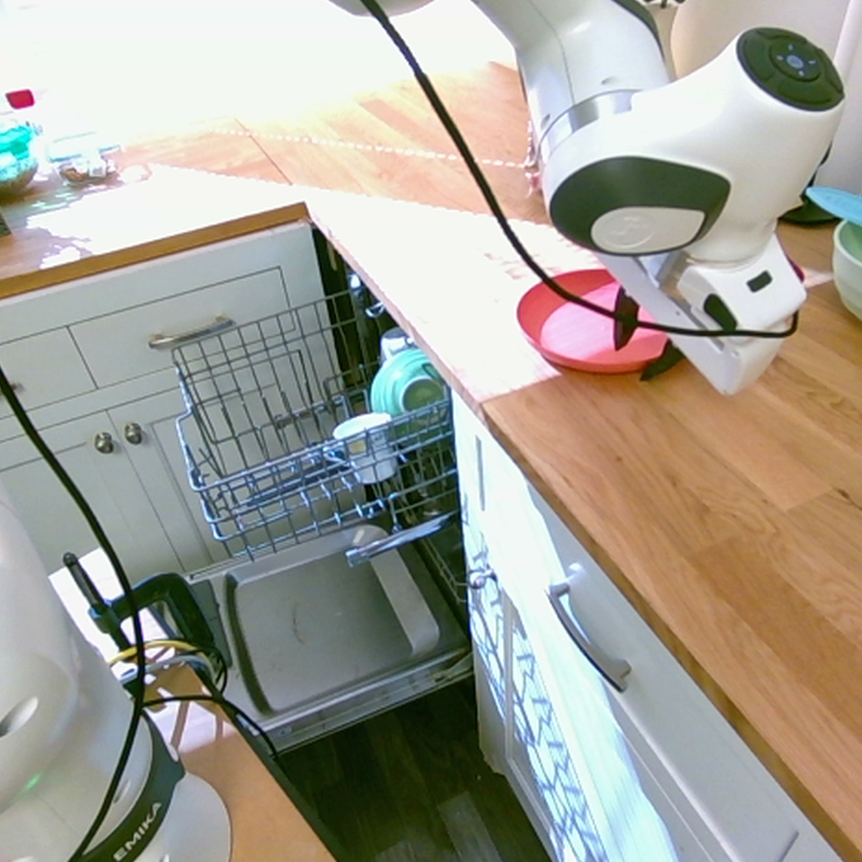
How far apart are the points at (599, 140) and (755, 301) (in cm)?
18.0
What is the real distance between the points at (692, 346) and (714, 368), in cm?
2.7
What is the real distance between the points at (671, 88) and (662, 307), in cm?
22.0
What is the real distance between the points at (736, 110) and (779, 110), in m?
0.022
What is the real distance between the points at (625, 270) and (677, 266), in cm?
10.6
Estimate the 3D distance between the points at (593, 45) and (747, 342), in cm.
23.8
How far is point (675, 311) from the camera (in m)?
0.607
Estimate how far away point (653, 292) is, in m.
0.622
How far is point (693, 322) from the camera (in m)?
0.593
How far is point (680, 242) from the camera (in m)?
0.478
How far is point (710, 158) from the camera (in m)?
0.437
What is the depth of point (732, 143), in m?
0.429
